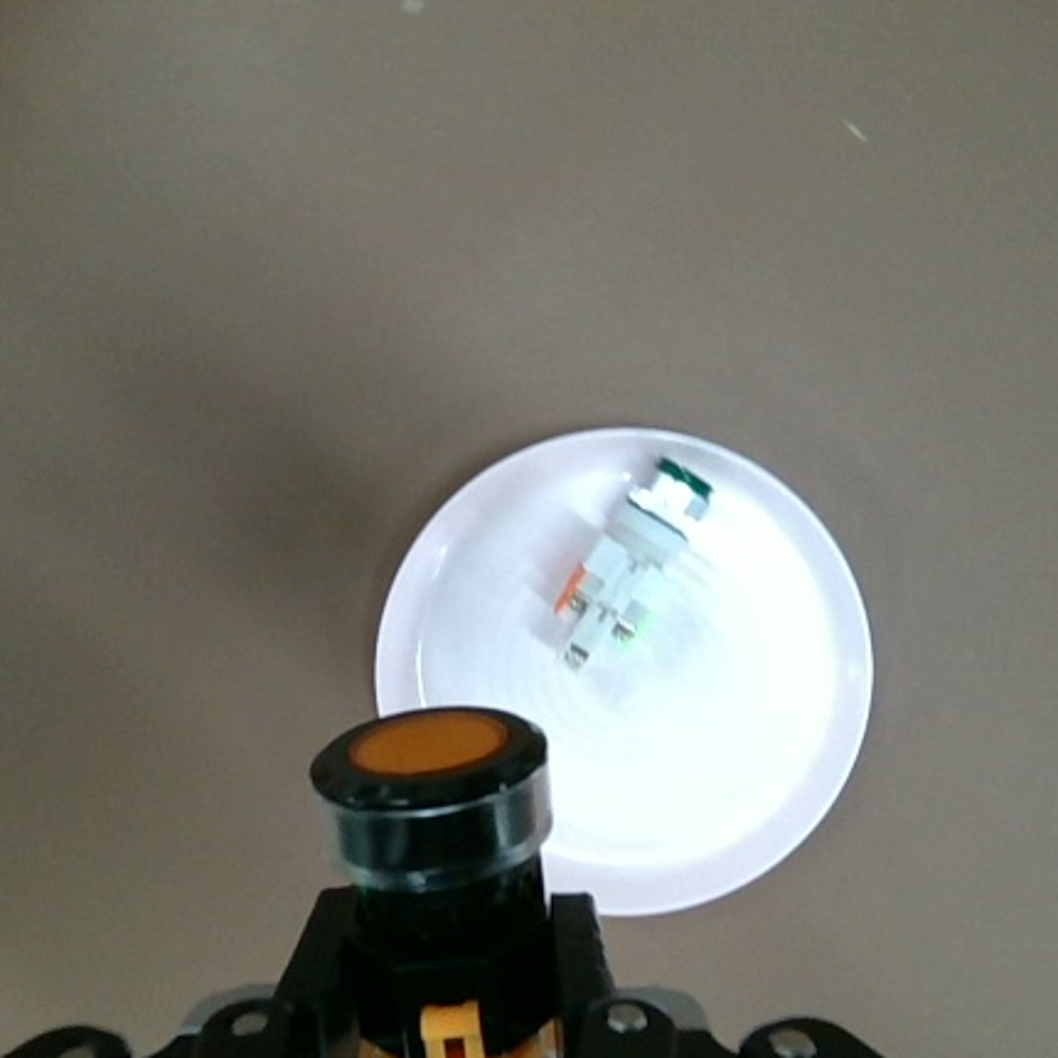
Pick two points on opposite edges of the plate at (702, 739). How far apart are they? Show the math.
Physical size ≈ 18.4 cm
Opposite edges: (470, 482), (808, 830)
Apparent size = √((808 - 470)² + (830 - 482)²) = 485 px
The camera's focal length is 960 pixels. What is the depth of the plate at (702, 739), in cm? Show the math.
Depth = focal length · physical size / apparent size = 960 · 18.4 / 485 = 36.4 cm
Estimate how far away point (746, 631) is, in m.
0.36
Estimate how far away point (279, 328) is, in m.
0.36
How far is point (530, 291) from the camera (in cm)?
35.2
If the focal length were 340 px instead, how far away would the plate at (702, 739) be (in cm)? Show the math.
Depth = focal length · physical size / apparent size = 340 · 18.4 / 485 = 12.9 cm
